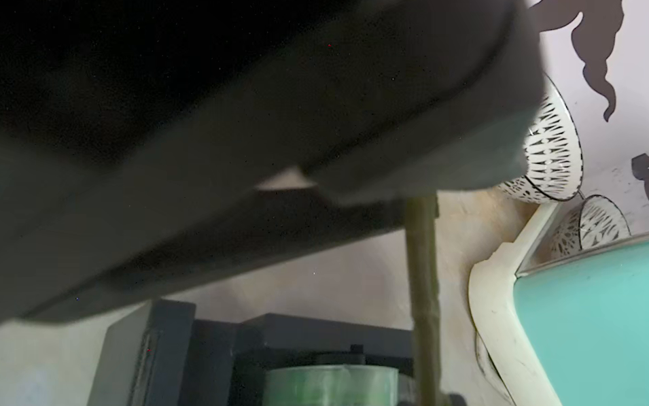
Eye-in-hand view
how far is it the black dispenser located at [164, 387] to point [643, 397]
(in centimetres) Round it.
Around 23 cm.
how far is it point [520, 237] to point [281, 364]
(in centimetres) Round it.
Around 19 cm.
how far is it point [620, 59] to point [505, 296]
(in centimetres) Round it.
Around 30 cm.
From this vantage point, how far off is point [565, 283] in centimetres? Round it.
Around 24 cm.
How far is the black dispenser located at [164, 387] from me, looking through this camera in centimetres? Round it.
Around 15 cm.
